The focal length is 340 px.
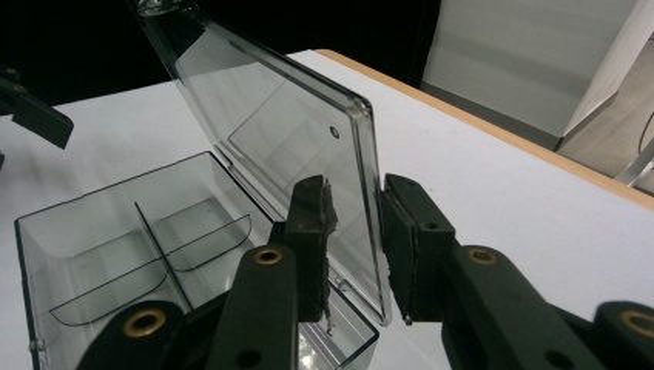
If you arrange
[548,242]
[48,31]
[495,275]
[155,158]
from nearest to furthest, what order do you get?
[495,275]
[548,242]
[155,158]
[48,31]

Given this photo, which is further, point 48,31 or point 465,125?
point 48,31

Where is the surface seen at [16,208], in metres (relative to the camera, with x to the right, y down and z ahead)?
(-0.245, 0.019, 0.263)

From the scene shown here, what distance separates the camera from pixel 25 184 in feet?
0.936

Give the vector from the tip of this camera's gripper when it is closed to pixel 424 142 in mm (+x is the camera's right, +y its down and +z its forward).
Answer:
(95, -51, 242)

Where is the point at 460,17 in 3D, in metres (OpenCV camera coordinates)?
(0.605, -0.753, 1.504)

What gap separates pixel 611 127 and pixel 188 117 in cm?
207.0

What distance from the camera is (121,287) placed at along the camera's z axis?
0.690 ft

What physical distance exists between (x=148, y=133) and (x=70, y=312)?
212mm

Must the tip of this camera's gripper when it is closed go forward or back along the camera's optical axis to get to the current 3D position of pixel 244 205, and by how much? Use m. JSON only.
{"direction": "forward", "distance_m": 0.118}

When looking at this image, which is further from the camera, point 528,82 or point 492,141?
point 528,82

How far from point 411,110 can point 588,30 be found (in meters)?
1.281

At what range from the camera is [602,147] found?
1.538 metres

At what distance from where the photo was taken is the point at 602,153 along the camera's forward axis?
1.495 m

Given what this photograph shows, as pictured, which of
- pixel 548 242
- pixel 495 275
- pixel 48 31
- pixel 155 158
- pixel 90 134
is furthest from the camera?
pixel 48 31

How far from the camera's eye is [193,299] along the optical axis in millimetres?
206

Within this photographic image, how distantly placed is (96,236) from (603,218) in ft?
1.292

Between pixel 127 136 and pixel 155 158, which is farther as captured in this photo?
pixel 127 136

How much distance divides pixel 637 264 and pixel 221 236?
0.992ft

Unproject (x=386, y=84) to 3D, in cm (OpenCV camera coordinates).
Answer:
(8.7, -14.6, 48.5)

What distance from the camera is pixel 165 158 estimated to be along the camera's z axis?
320mm

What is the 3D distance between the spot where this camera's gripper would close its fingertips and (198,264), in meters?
0.155

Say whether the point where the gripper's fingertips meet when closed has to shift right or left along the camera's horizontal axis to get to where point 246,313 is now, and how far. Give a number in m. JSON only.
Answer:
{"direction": "left", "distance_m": 0.022}

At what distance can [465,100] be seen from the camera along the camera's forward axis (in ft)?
5.468

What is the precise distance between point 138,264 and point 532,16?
1613mm

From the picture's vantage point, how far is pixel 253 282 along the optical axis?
6.2cm

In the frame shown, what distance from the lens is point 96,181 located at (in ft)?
0.954
